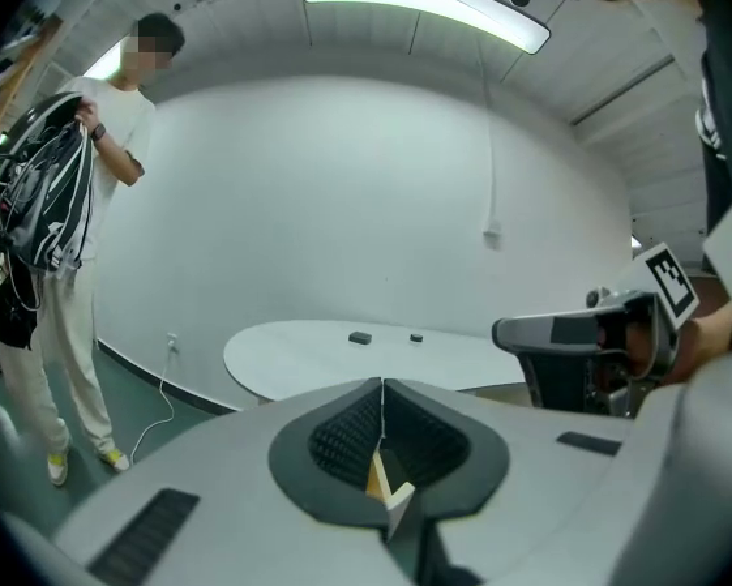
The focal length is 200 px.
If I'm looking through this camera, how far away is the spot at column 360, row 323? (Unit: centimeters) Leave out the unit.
92.1
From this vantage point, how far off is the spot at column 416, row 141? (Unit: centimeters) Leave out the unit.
88.6
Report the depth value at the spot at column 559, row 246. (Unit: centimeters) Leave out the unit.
95.7
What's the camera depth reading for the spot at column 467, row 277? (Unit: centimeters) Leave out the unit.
95.7
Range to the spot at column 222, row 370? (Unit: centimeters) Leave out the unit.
98.8
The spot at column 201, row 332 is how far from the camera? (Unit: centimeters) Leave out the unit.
97.0
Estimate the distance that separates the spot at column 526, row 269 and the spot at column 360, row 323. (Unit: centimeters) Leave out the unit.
102.5
